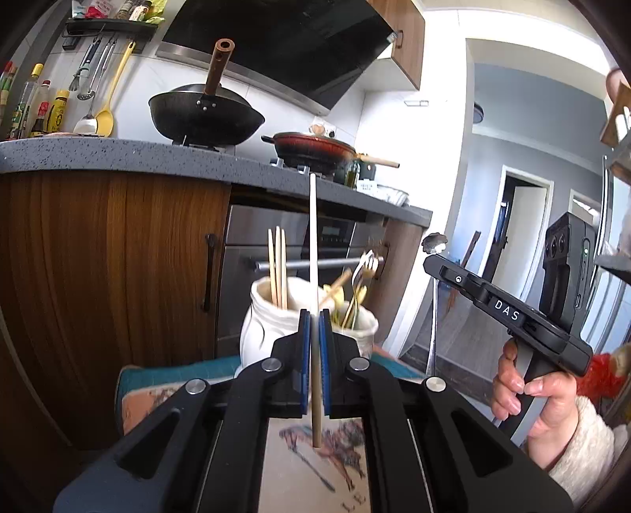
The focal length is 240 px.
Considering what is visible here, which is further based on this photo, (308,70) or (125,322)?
(308,70)

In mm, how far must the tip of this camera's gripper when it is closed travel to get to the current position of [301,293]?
140

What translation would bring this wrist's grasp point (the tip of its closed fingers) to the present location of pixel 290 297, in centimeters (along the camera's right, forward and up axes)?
(-2.4, 14.0, -0.9)

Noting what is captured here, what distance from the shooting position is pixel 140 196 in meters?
0.289

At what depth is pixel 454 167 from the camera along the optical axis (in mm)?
997

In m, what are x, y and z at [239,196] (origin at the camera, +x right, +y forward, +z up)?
(-0.144, 0.457, 0.124)

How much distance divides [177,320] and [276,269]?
0.900 feet

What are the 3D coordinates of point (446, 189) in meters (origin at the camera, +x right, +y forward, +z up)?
(0.667, 1.044, 0.345)

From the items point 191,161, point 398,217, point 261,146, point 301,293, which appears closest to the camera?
point 301,293

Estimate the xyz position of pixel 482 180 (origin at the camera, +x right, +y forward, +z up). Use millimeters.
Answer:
(2522, 2824, 1169)

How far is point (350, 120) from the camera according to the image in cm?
131.1

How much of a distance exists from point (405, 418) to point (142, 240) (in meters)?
0.396

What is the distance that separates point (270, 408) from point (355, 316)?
0.263 metres

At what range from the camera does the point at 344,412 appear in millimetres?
66

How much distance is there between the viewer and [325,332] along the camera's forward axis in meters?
0.101

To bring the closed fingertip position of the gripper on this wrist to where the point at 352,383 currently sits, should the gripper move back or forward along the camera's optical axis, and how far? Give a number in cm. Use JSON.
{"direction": "back", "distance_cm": 5.7}

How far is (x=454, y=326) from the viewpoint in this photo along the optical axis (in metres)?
1.924

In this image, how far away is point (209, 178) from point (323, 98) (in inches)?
38.04

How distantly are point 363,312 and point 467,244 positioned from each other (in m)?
3.585

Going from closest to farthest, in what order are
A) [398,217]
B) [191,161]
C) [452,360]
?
1. [191,161]
2. [398,217]
3. [452,360]

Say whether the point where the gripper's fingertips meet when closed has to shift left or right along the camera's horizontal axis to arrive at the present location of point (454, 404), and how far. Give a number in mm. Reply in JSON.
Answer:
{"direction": "right", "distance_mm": 44}

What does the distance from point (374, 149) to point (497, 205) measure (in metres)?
2.734

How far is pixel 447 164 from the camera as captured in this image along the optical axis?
1.022 m

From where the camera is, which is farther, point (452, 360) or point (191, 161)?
point (452, 360)

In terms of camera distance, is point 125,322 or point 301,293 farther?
point 125,322

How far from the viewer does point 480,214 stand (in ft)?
9.561

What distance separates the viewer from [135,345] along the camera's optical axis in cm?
34.2
